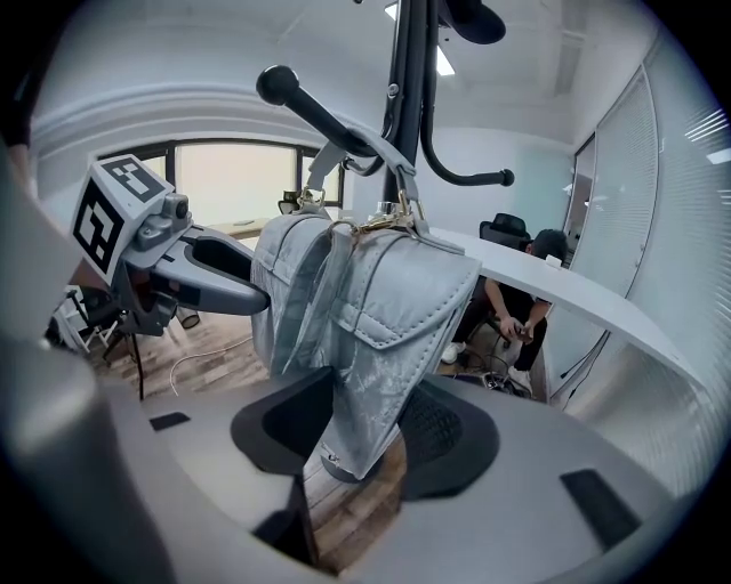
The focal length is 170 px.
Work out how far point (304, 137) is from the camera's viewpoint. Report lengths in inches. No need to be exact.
74
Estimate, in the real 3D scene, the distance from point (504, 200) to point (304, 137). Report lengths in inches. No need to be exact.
123
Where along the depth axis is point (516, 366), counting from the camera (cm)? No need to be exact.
100
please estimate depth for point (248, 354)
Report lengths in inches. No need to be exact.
45
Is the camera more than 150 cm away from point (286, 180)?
yes
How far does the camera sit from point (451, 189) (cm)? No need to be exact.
261
